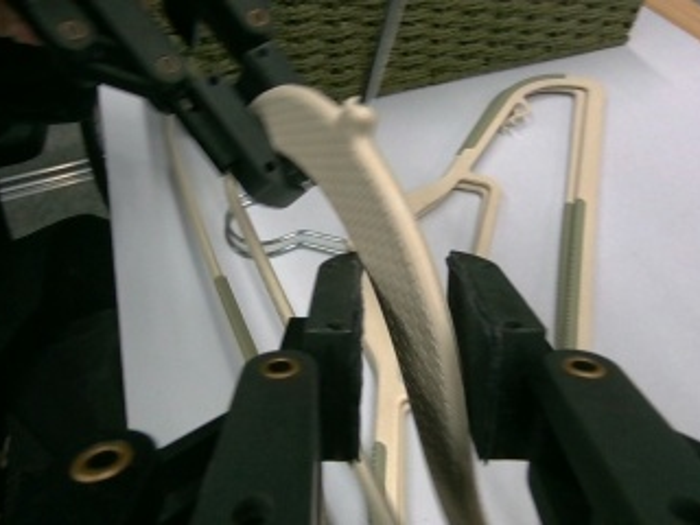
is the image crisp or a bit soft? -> a bit soft
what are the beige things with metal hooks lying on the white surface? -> clothes hangers
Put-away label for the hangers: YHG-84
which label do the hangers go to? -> The hangers go to YHG-84.
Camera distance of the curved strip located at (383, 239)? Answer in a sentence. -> It's 87 mm away.
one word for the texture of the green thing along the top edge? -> woven
